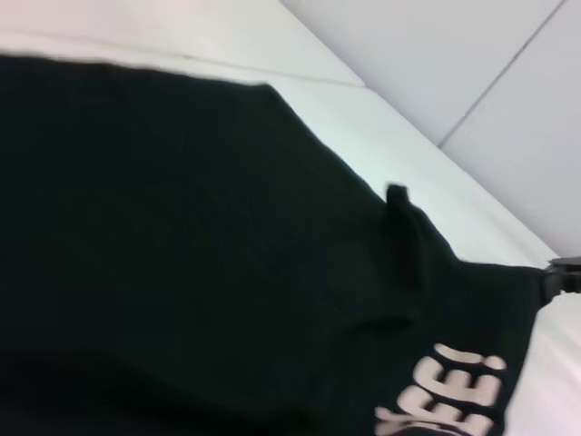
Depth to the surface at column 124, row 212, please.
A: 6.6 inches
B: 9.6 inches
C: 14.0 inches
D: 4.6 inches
C
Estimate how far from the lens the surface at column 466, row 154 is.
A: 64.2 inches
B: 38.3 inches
B
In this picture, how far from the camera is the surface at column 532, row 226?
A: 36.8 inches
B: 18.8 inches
A
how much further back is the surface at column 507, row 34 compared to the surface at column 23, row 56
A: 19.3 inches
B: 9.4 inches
A
